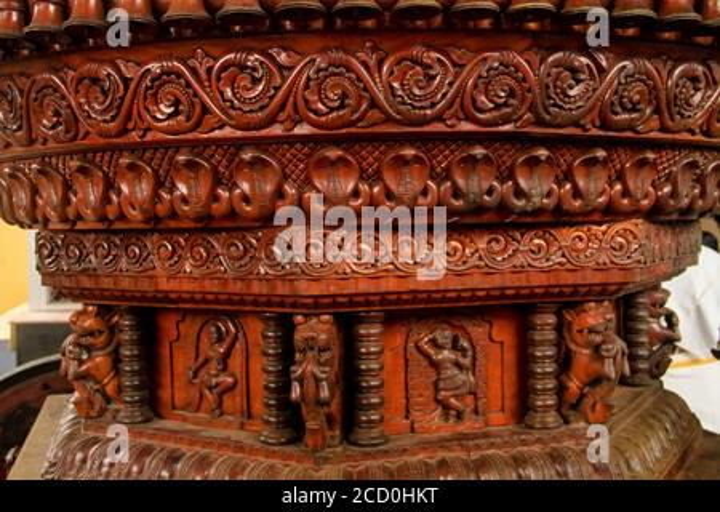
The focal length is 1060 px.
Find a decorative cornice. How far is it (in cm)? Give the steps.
Pixel: (277, 284)
Edge pixels: (42, 274), (695, 260)
Apparent size = √((695 − 42)² + (274 − 260)²) = 653 px
Physical size ≈ 120.1 cm
Distance = focal length × physical size ÷ apparent size = 1060 × 120.1 ÷ 653 = 195.0 cm
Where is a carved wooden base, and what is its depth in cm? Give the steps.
Pixel: (480, 453)
Edge pixels: (48, 458), (696, 439)
Apparent size = √((696 − 48)² + (458 − 439)²) = 648 px
Physical size ≈ 122.1 cm
Distance = focal length × physical size ÷ apparent size = 1060 × 122.1 ÷ 648 = 199.7 cm
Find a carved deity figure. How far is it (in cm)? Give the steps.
Pixel: (317, 378)
Edge pixels: (314, 316), (322, 448)
Apparent size = √((322 − 314)² + (448 − 316)²) = 132 px
Physical size ≈ 23.4 cm
Distance = focal length × physical size ÷ apparent size = 1060 × 23.4 ÷ 132 = 187.9 cm
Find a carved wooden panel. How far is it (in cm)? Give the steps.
Pixel: (453, 372)
Edge pixels: (386, 392), (519, 351)
Apparent size = √((519 − 386)² + (392 − 351)²) = 139 px
Physical size ≈ 26.4 cm
Distance = focal length × physical size ÷ apparent size = 1060 × 26.4 ÷ 139 = 201.3 cm
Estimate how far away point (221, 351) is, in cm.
203.8
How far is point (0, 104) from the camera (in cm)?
202.5
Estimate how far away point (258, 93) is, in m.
1.780
